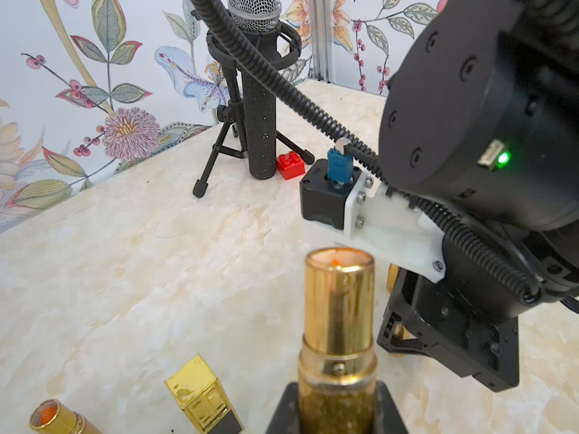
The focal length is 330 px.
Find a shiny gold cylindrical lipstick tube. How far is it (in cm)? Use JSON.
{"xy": [337, 354], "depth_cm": 7.5}
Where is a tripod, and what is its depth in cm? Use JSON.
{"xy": [229, 112], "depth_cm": 44.6}
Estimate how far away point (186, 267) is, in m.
0.361
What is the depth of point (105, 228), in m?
0.413
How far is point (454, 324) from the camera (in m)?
0.167
